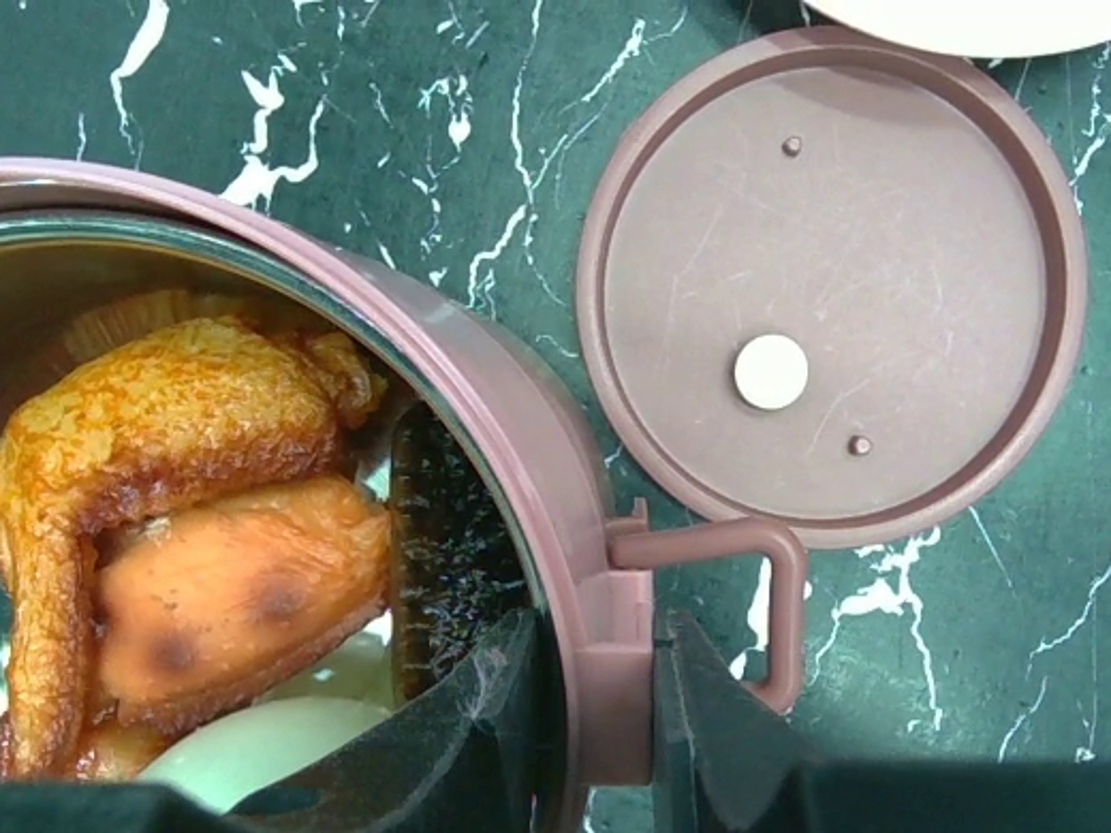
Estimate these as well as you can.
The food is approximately 1.4 inches in width.
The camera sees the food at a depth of 6.3 inches.
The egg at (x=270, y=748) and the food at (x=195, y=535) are 1.6 inches apart.
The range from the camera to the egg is 6.3 inches.
